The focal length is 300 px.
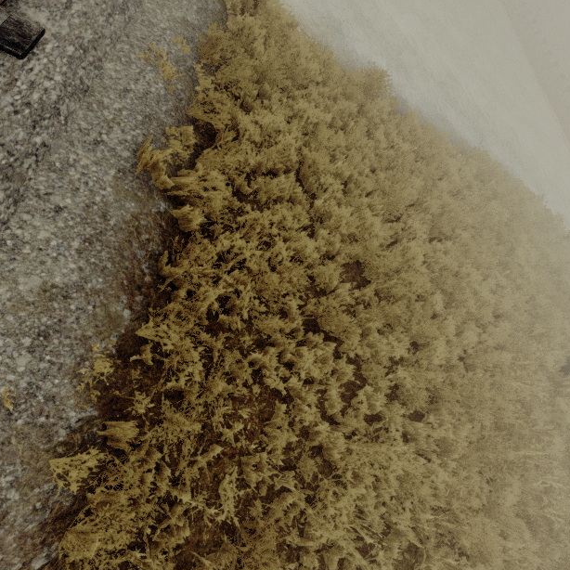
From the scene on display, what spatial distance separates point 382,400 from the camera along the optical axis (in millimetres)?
4658

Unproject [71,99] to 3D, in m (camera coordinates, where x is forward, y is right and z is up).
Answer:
(3.39, -2.49, 2.15)

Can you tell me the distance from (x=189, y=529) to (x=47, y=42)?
5664mm

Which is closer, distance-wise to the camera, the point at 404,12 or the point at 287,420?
the point at 287,420

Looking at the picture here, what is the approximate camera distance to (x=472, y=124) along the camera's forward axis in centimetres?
1305

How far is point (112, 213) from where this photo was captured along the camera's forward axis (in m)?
3.29

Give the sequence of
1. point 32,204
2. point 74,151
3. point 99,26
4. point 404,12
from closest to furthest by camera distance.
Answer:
1. point 32,204
2. point 74,151
3. point 99,26
4. point 404,12

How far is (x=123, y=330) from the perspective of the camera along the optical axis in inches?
126

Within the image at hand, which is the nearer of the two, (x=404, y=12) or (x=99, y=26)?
(x=99, y=26)

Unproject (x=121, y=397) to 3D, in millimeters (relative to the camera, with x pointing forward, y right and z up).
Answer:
(3133, -1729, -1188)

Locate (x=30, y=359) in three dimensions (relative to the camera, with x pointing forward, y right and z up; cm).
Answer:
(253, -218, -64)

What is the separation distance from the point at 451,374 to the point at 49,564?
20.8 ft

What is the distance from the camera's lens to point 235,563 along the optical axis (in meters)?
2.97

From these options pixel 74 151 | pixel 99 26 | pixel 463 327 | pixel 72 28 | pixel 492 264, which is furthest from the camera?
pixel 492 264

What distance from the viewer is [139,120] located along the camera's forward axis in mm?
3842

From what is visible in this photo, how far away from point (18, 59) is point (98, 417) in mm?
3857

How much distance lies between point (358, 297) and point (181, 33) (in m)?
5.38

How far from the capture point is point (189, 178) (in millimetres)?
3903

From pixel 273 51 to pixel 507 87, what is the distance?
23.5 metres

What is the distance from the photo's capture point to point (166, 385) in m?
3.47

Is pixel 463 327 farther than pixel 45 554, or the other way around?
pixel 463 327

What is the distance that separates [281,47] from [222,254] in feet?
16.7

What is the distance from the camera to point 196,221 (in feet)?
13.2
